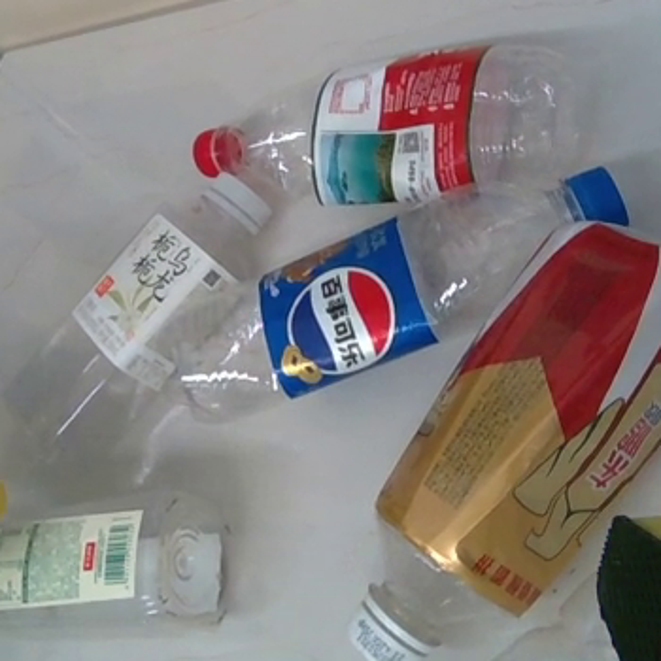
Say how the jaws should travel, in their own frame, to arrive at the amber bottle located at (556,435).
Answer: Using the gripper's own axes, the move from the fingertips to the amber bottle located at (556,435) is 4.3 inches right, 3.4 inches down and 5.3 inches forward.
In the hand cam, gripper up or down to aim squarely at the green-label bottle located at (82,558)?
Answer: Down, as the camera sees it.
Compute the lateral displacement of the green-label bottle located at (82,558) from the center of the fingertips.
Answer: Roughly 2.8 inches left for the green-label bottle located at (82,558).
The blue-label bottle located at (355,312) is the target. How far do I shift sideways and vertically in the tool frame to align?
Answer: Aligning the claw with the blue-label bottle located at (355,312) in the gripper's frame takes 2.1 inches right and 3.7 inches down.
